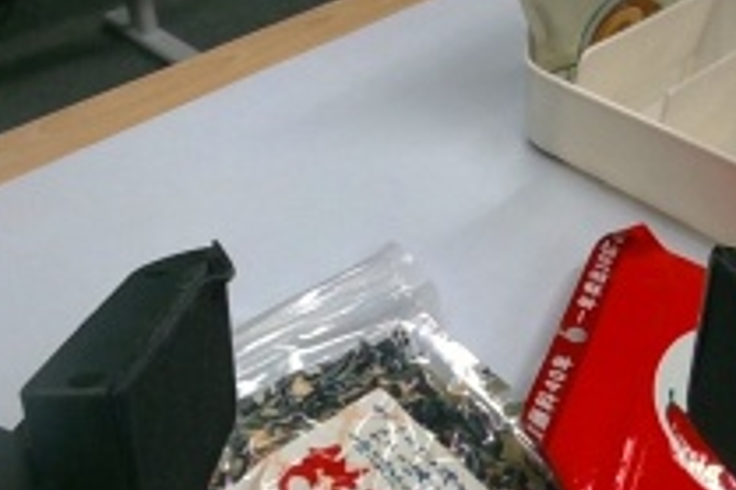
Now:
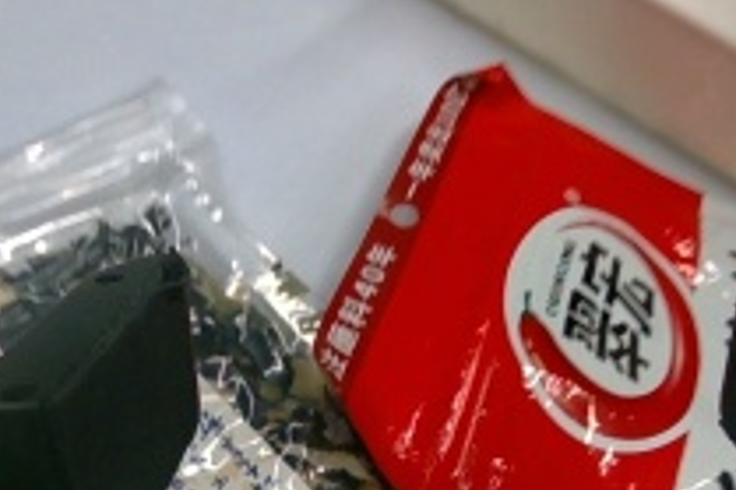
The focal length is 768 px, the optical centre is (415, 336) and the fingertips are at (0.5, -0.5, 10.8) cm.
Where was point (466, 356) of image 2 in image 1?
[629, 432]
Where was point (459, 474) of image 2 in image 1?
out of view
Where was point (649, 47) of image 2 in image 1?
out of view
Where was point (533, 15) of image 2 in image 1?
[664, 186]
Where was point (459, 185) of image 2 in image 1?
[615, 312]
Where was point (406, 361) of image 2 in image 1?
[585, 434]
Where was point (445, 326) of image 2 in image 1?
[611, 410]
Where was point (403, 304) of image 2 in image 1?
[579, 395]
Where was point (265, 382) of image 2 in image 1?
[483, 449]
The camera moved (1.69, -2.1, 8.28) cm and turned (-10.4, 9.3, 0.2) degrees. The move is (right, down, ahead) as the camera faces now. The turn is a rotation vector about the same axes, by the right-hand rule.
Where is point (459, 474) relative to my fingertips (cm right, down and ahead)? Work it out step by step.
Same point in image 1: out of view, so can't triangulate
Depth ≈ 17.9 cm
Right of the camera = (x − centre x) × depth / focal length = (459 − 415) × 17.9 / 768 = 1.0 cm
Down from the camera = (y − centre y) × depth / focal length = (474 − 336) × 17.9 / 768 = 3.2 cm
From the fingertips = (right, down, depth) − fingertips = (1.0, 3.2, 17.9) − (0.5, -0.5, 10.8) = (0.5, 3.7, 7.1) cm
Would the fingertips close on that exact spot? no
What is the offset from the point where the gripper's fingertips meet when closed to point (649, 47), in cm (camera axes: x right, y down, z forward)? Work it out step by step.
Same point in image 1: out of view, so can't triangulate
Depth ≈ 25.6 cm
Right of the camera = (x − centre x) × depth / focal length = (649 − 415) × 25.6 / 768 = 7.8 cm
Down from the camera = (y − centre y) × depth / focal length = (47 − 336) × 25.6 / 768 = -9.6 cm
From the fingertips = (right, down, depth) − fingertips = (7.8, -9.6, 25.6) − (0.5, -0.5, 10.8) = (7.3, -9.1, 14.8) cm
Would the fingertips close on that exact spot? no
